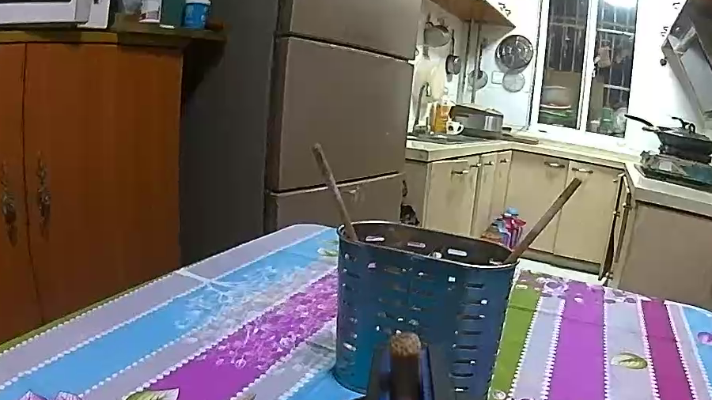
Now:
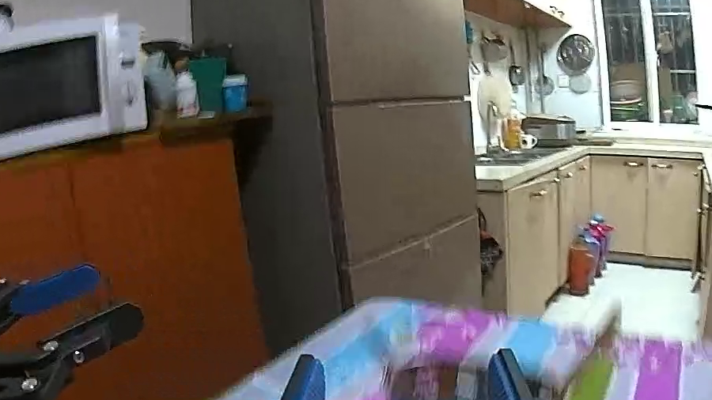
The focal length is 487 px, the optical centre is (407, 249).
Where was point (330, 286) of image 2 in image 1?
[255, 207]
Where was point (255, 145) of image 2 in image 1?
[204, 65]
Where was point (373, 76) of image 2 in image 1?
[331, 17]
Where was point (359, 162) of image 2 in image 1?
[304, 94]
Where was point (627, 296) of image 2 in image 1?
hidden
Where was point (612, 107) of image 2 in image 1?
[541, 109]
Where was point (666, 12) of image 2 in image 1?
[610, 29]
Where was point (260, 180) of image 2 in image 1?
[201, 104]
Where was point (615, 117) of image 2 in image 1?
[542, 119]
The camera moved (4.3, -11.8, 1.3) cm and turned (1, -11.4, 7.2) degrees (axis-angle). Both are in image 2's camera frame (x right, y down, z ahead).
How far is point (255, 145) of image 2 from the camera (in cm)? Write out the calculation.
Match in image 1: (204, 65)
Lens distortion: too large to triangulate
Depth by eye ~ 118.0 cm
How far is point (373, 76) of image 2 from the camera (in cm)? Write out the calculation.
Match in image 1: (331, 17)
Lens distortion: too large to triangulate
Depth by eye ~ 105.3 cm
